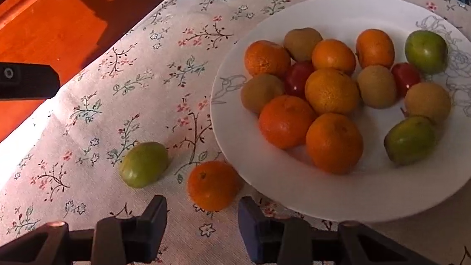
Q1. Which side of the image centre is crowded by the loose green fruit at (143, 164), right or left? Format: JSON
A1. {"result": "left"}

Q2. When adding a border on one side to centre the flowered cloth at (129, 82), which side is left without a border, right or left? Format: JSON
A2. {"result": "right"}

